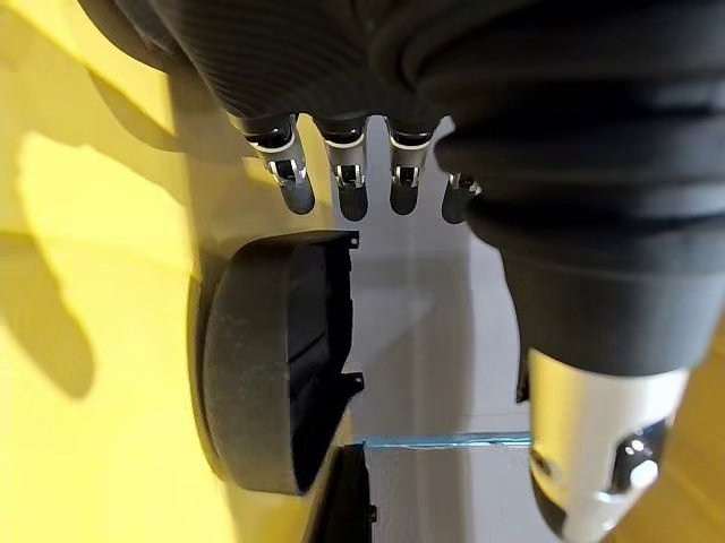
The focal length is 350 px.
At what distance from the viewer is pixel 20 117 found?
0.098 m

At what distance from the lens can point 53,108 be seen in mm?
108

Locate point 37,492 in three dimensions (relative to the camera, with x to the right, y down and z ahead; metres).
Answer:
(-0.096, 0.058, 0.101)

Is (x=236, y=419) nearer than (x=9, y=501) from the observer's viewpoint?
No

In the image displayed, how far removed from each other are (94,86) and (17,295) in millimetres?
76

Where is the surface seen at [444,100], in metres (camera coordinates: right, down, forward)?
(0.012, -0.033, 0.060)

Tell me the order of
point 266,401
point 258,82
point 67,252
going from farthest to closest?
1. point 266,401
2. point 67,252
3. point 258,82

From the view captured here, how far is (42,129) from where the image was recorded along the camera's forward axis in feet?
0.343

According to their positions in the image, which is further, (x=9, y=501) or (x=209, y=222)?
(x=209, y=222)

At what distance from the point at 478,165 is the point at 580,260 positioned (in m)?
0.022

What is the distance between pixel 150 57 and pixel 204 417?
165 millimetres

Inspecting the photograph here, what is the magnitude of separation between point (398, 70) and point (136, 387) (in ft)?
0.475

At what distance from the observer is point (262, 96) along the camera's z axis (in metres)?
0.086

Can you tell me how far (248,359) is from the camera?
0.163 metres

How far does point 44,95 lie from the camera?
105mm

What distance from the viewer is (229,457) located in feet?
0.572

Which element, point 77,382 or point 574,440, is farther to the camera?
point 77,382

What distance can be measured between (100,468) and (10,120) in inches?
4.40

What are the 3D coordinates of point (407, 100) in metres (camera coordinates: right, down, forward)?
(0.008, -0.043, 0.079)

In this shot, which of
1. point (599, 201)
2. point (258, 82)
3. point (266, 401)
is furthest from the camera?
point (266, 401)

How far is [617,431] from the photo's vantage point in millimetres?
64

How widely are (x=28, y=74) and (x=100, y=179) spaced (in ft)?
0.110

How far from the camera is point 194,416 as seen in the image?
17.3 cm
